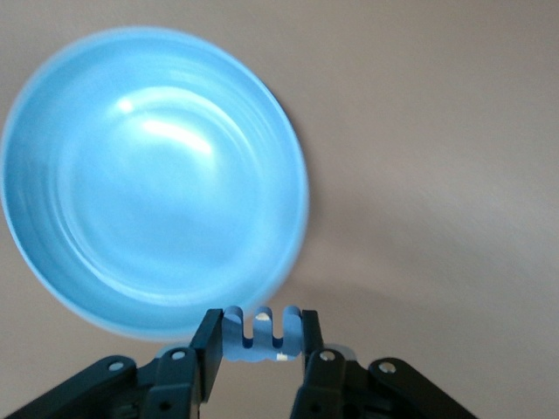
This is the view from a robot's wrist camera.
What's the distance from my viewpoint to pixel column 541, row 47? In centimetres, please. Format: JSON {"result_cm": 22.0}
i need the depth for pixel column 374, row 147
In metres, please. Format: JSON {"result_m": 0.232}
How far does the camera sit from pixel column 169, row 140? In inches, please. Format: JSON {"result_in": 9.0}
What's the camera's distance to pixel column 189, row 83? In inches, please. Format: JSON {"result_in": 8.6}
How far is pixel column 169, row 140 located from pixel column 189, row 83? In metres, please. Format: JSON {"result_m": 0.040}
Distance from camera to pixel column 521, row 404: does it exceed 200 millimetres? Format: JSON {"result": true}
